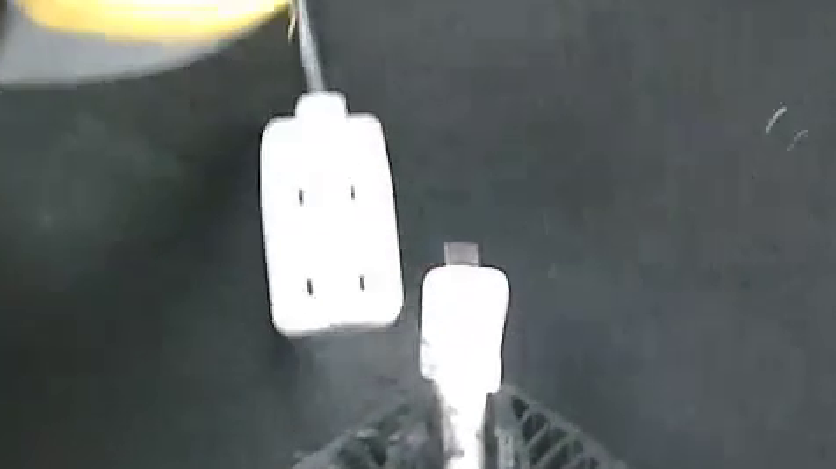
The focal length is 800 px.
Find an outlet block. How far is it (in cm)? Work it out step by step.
Pixel: (331, 223)
Edge pixels: (316, 94), (339, 330)
Apparent size = sqrt((339 - 316)^2 + (330 - 94)^2) = 237 px
Physical size ≈ 6.0 cm
Depth = focal length * physical size / apparent size = 800 * 6.0 / 237 = 20.3 cm
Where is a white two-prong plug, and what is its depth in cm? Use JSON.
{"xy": [461, 322], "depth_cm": 13.2}
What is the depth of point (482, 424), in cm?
13.2
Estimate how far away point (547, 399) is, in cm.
21.2
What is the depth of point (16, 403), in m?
0.19
